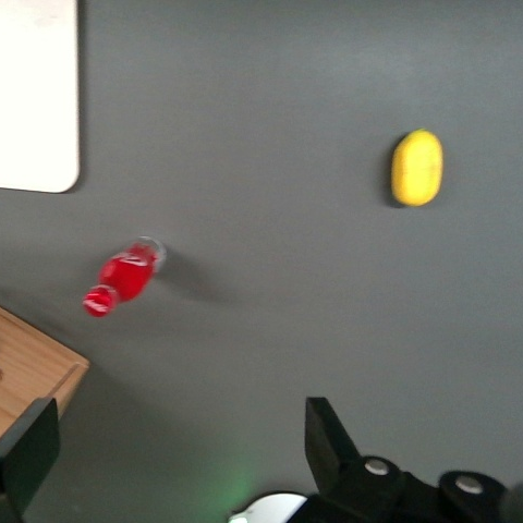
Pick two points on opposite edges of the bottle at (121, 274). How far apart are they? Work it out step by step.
Actual span ≈ 5.2 cm
Endpoints: (105, 262), (141, 291)
Span in pixels = sqrt((141 - 105)^2 + (291 - 262)^2) = 46 px
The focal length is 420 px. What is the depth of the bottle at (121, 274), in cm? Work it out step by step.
Distance from the camera = focal length * actual span / span in pixels = 420 * 5.2 / 46 = 47.5 cm
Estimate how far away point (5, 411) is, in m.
0.48
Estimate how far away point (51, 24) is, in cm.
51.0
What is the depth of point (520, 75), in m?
0.47
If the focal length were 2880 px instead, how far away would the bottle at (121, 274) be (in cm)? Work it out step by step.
Distance from the camera = focal length * actual span / span in pixels = 2880 * 5.2 / 46 = 325.6 cm
